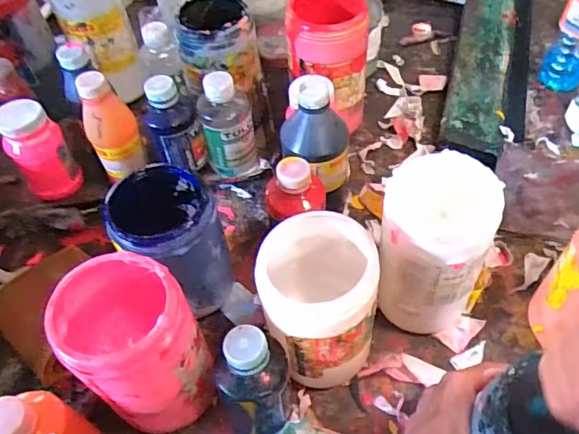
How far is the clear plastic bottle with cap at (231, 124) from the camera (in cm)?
60.9
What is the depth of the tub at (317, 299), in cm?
45.6
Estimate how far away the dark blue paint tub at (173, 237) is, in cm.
49.3
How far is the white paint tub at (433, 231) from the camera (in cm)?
48.4
